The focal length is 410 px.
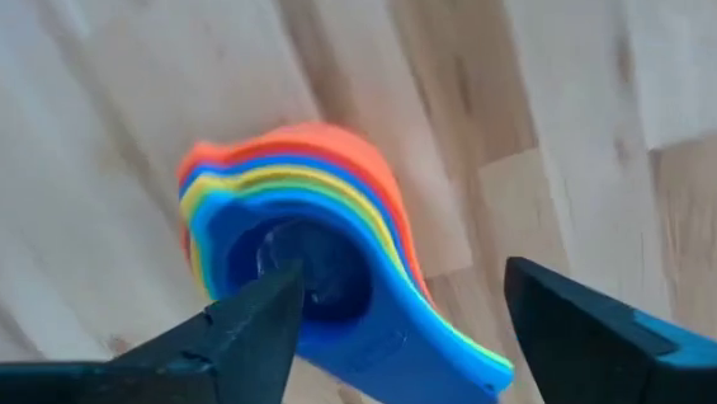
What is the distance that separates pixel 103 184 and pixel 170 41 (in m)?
0.083

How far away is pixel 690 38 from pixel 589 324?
15.9 centimetres

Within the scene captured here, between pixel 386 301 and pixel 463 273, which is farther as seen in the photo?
pixel 463 273

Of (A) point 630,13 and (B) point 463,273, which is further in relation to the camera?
(B) point 463,273

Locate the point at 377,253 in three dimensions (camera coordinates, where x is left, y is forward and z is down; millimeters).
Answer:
(-6, 133, 17)

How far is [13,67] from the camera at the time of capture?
0.632 ft

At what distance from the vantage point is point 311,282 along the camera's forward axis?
0.487 feet

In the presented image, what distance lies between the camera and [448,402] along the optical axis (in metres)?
0.161

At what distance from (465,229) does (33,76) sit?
0.216 metres

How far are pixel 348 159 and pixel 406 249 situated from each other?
1.51 inches

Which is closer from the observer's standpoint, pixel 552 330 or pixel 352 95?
pixel 552 330

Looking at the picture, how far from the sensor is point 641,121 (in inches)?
6.94

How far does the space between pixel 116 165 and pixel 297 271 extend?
0.157 meters

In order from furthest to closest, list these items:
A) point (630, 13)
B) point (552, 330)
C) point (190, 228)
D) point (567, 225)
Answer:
point (567, 225), point (630, 13), point (190, 228), point (552, 330)

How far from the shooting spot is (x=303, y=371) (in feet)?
0.803

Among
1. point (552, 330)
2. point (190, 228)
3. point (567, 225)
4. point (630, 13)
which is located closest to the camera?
point (552, 330)

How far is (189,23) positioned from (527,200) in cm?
17.2

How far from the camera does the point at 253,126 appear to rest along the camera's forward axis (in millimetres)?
193

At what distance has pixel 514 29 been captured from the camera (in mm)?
168

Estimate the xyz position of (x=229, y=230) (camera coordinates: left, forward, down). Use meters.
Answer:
(0.041, 0.133, 0.009)

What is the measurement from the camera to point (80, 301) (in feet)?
0.785

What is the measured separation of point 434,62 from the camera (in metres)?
0.176

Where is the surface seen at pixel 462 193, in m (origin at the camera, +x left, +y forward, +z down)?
(-0.050, 0.196, -0.004)
